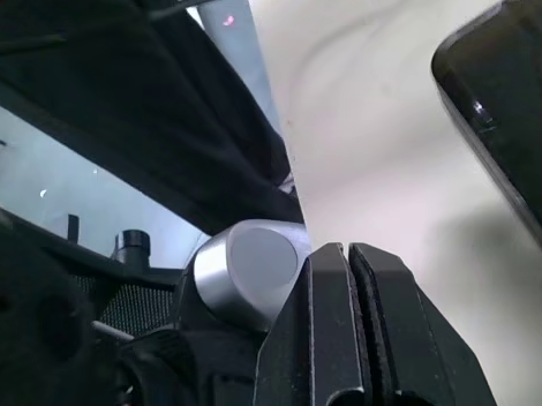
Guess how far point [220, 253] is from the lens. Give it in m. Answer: 0.387 m, roughly.
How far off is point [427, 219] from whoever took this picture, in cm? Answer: It's 14.9 cm away.
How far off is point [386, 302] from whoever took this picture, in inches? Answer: It's 2.7 in away.
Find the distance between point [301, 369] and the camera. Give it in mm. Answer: That's 61 mm.
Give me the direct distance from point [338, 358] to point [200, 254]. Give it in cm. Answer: Roughly 36.1 cm.
